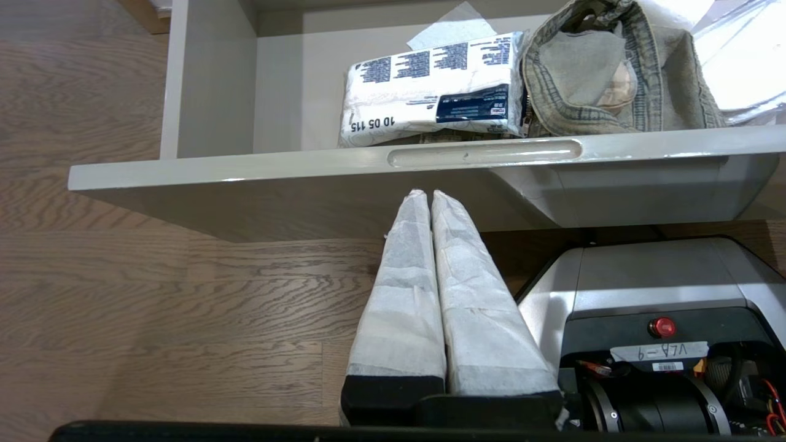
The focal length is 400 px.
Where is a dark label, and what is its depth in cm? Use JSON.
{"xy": [473, 105], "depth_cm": 39.5}
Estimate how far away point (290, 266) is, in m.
0.875
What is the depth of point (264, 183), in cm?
27.4
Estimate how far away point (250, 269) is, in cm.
87.9
